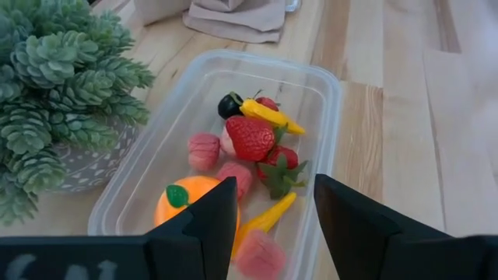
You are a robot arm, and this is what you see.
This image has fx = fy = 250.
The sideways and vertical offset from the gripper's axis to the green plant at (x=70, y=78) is 10.1 centimeters left and 4.3 centimeters up.
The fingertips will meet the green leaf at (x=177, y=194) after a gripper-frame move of 5.4 centimeters left, 2.4 centimeters down and 3.3 centimeters forward.
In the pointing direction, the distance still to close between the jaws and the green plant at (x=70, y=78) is 3.2 centimeters.
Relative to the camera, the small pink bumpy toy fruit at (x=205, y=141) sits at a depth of 19.6 centimeters.
